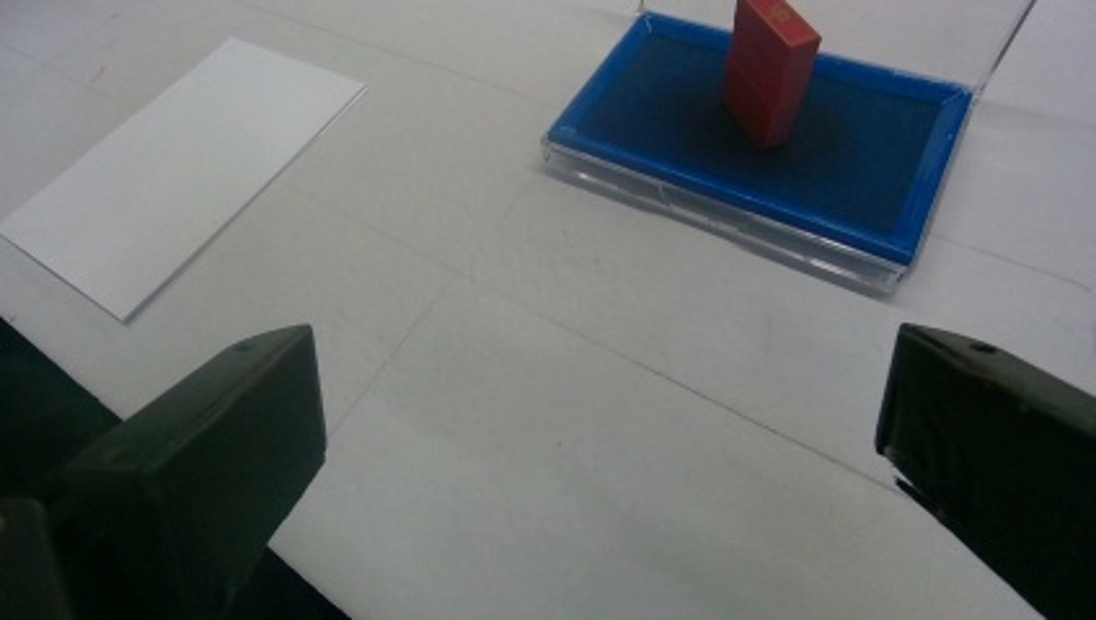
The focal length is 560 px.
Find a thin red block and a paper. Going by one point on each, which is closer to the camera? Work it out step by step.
Thin red block: at (774, 45), depth ≈ 17.2 cm
Paper: at (115, 226), depth ≈ 24.7 cm
Compare the depths: 17.2 < 24.7
Answer: thin red block
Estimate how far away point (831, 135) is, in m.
0.202
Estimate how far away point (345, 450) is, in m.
0.182
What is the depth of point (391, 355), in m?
0.198
